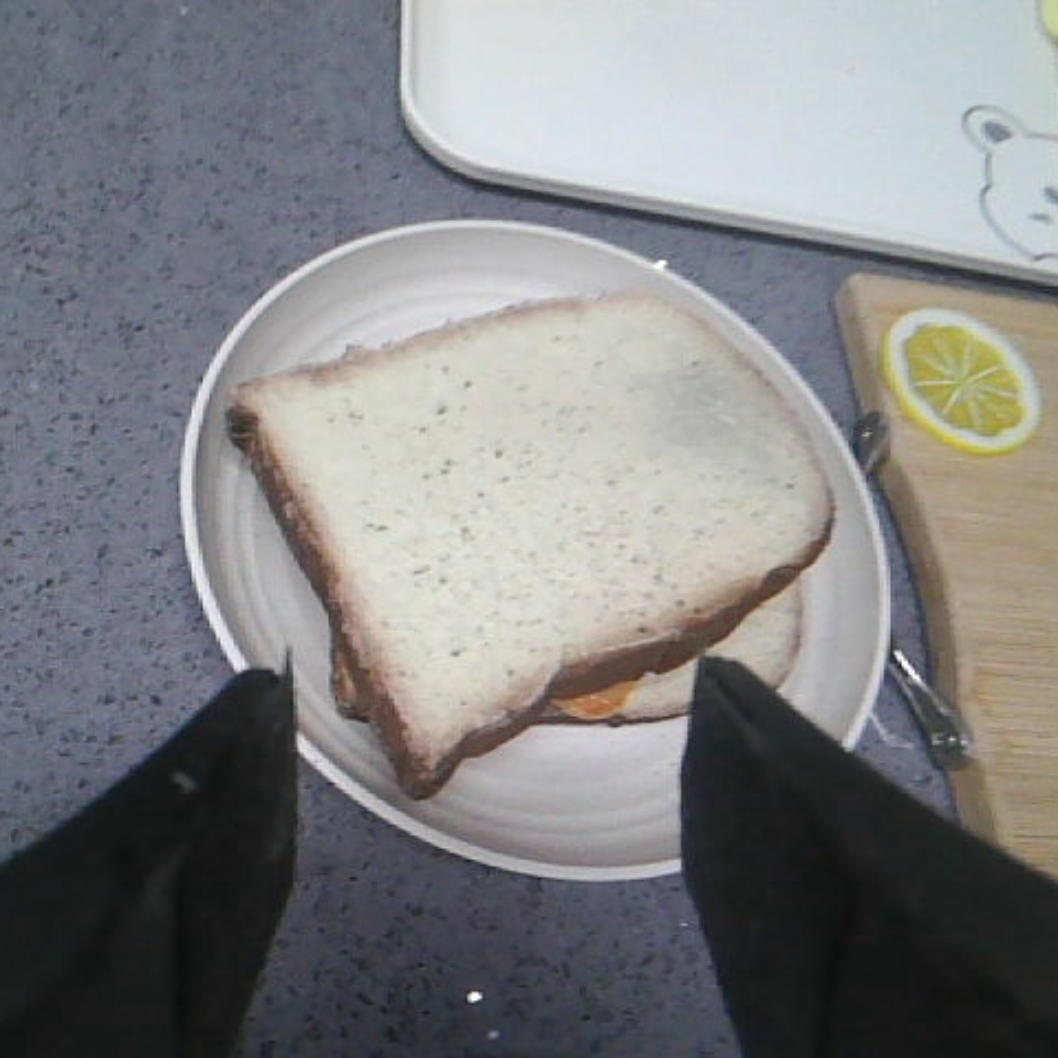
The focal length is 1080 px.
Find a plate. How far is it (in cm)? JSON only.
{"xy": [565, 803], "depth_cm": 27.6}
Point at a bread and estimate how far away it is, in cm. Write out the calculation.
Position in the image: (536, 501)
Edges: (460, 322), (637, 675)
Span in the image = sqrt((637 - 460)**2 + (675 - 322)**2) = 395 px
Actual span ~ 10.5 cm
Distance = focal length * actual span / span in the image = 1080 * 10.5 / 395 = 28.7 cm
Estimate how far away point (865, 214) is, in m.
0.430
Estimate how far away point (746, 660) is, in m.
0.296
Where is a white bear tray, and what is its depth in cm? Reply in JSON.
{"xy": [884, 126], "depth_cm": 46.5}
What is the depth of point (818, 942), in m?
0.084
